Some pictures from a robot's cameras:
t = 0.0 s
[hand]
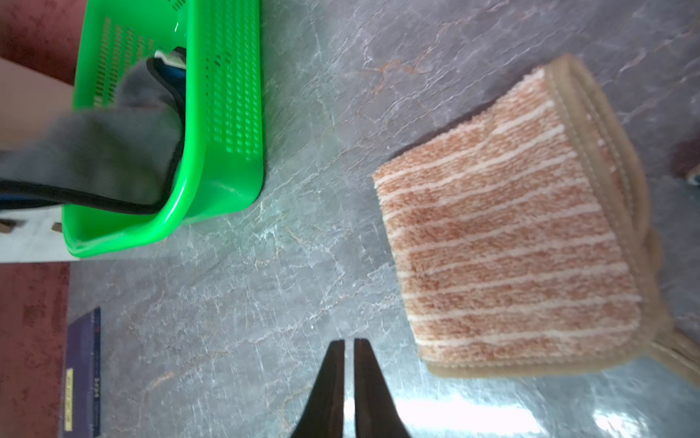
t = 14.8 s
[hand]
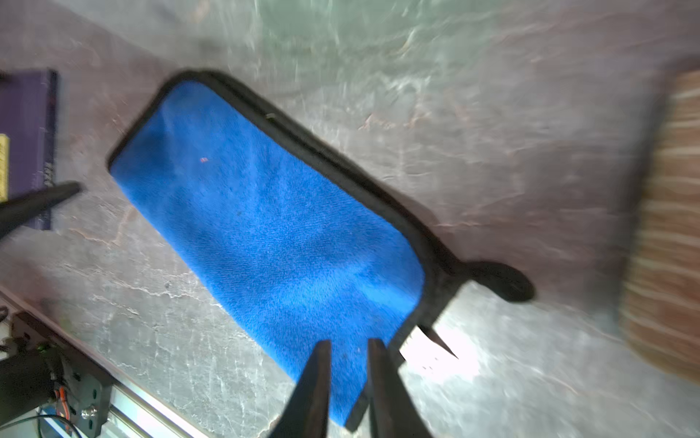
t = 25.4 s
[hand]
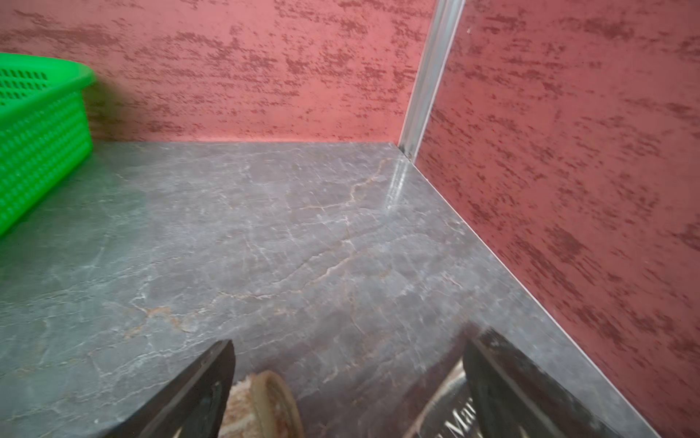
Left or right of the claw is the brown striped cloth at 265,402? Left.
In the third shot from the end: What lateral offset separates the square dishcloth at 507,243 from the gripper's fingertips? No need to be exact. Right by 89 millimeters.
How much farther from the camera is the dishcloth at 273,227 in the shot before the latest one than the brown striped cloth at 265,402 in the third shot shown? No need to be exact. 71 millimeters.
